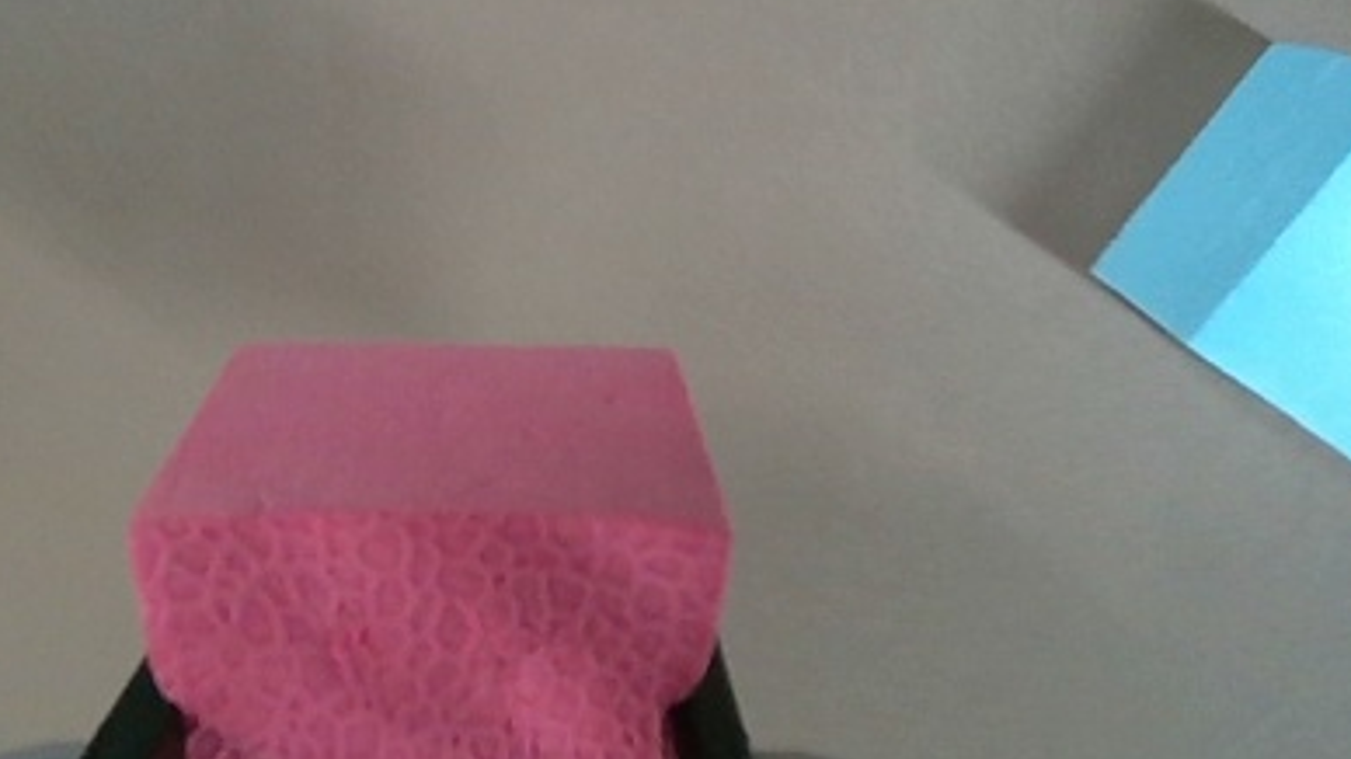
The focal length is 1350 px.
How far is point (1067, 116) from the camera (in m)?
0.28
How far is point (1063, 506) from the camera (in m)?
0.30
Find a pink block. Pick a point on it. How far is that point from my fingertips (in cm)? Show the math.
Where the fingertips would meet: at (438, 733), depth ≈ 16.4 cm
Pink block: at (430, 572), depth ≈ 12.8 cm
Ahead = object depth - fingertip depth = 12.8 - 16.4 = -3.6 cm
Right of the fingertips ≈ 0.2 cm
Down from the fingertips ≈ -2.9 cm
Total distance = sqrt(ahead^2 + right^2 + down^2) = sqrt((-3.6)^2 + 0.2^2 + (-2.9)^2) = 4.6 cm
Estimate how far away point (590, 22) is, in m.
0.29
